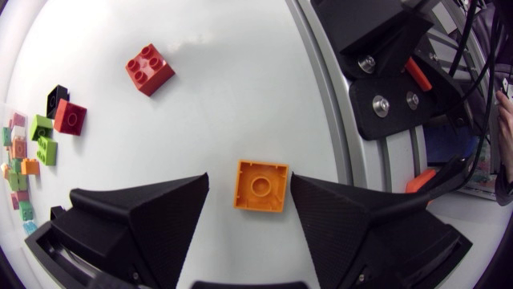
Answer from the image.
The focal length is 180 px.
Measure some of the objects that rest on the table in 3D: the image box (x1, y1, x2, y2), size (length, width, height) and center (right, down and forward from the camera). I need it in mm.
- red toy brick: [126, 44, 175, 96], [37, 31, 22], [-89, -60, 123] mm

